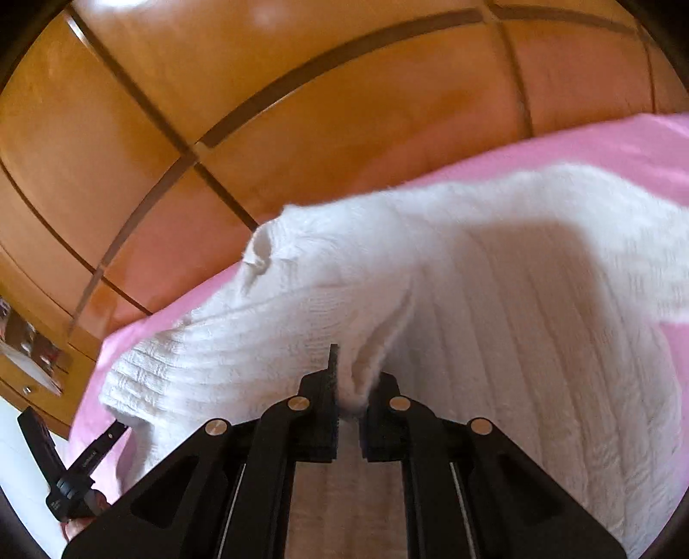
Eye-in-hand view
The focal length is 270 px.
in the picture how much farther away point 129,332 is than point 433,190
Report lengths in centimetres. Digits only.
26.2
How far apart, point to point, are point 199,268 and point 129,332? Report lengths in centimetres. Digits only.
30.6
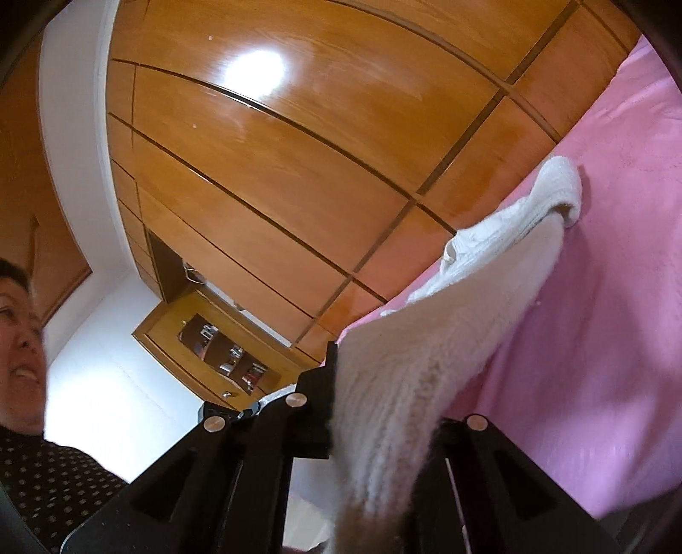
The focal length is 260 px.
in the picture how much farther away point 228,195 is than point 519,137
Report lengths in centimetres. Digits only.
48.4
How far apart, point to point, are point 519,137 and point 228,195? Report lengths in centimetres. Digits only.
96.9
